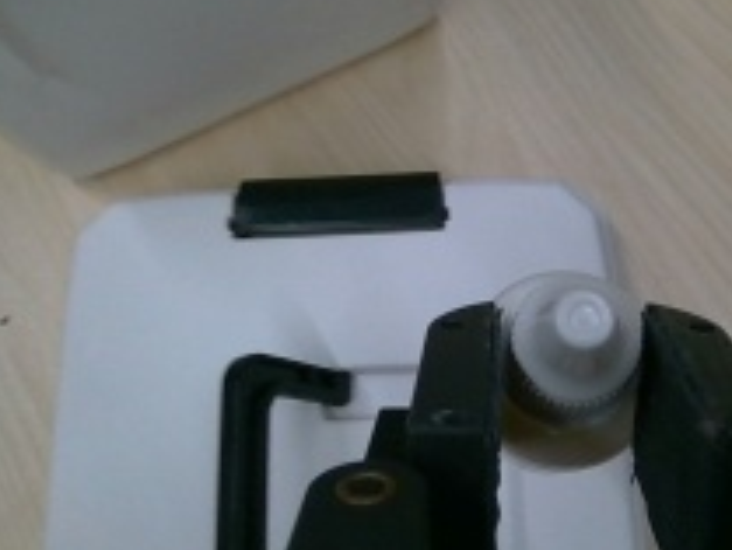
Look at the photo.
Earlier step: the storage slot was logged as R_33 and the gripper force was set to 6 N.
### Looking at this photo, is point (197,278) or point (558,8) farther from where the picture was taken?
point (558,8)

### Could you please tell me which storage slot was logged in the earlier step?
The storage slot was logged as R_33.

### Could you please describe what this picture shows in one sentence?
A black gripper holds a small bottle with a translucent ridged cap above a white case with black fittings, which rests on a light wood-grain surface.

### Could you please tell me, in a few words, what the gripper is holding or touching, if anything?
A small bottle with a ridged cap

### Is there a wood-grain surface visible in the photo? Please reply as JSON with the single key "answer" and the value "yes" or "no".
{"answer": "yes"}

### Where along the depth axis is point (418,436), counting from the camera? Report lengths in metres. A rough figure will do. Digits only.
0.08

### Tell me if the small bottle seen at (565,366) is nearer to the camera than 0.07 m.
nope

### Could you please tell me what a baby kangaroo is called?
A baby kangaroo is called a joey.

